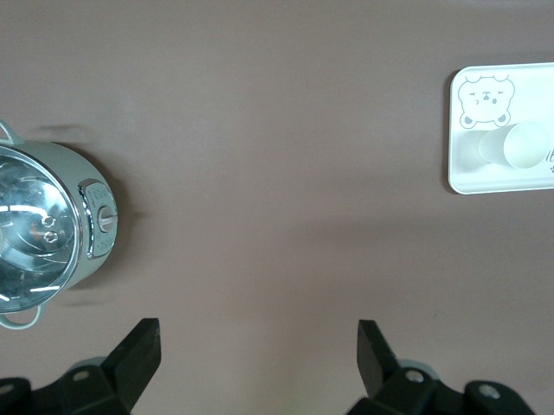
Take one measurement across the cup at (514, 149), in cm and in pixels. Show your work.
Real size ≈ 6.5 cm
Edge pixels: (514, 124), (514, 167)
Size in pixels = 167 - 124 = 43 px
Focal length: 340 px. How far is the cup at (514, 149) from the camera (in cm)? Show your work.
Depth = focal length · real size / size in pixels = 340 · 6.5 / 43 = 51.4 cm
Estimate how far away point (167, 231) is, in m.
0.60
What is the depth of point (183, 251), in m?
0.61
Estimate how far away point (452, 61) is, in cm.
57.8
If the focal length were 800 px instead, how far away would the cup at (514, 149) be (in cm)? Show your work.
Depth = focal length · real size / size in pixels = 800 · 6.5 / 43 = 120.9 cm
